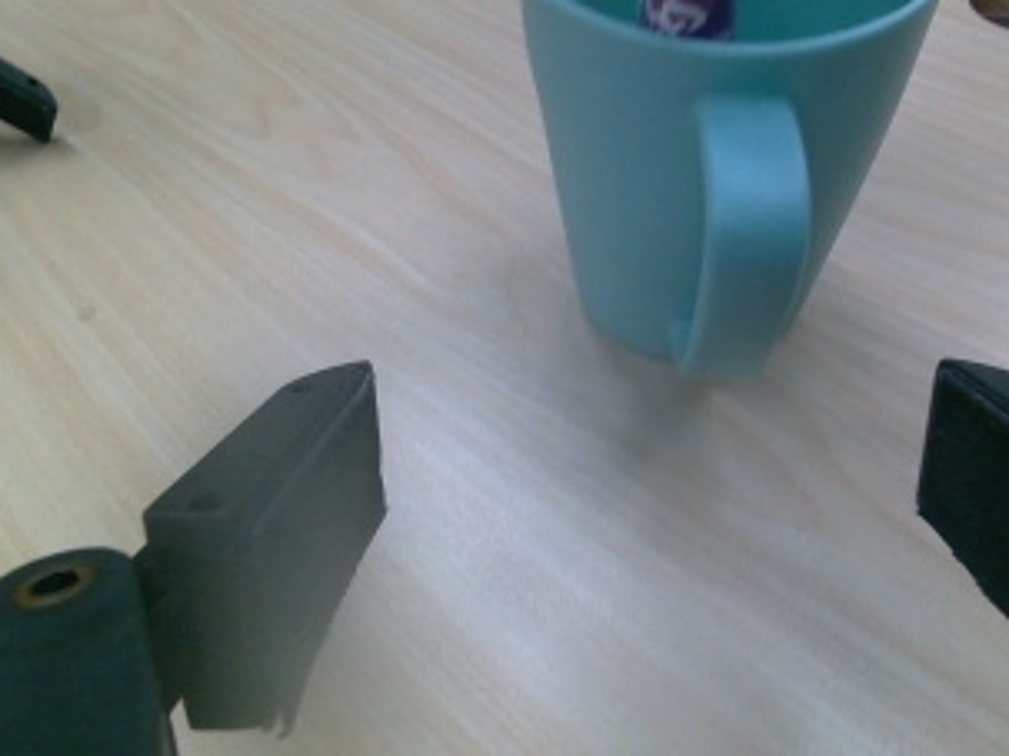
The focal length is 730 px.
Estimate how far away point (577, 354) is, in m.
0.209
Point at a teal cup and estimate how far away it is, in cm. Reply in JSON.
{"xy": [714, 134], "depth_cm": 12.1}
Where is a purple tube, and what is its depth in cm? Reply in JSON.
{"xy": [704, 4], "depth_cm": 11.7}
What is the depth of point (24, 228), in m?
0.249
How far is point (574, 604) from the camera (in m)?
0.166
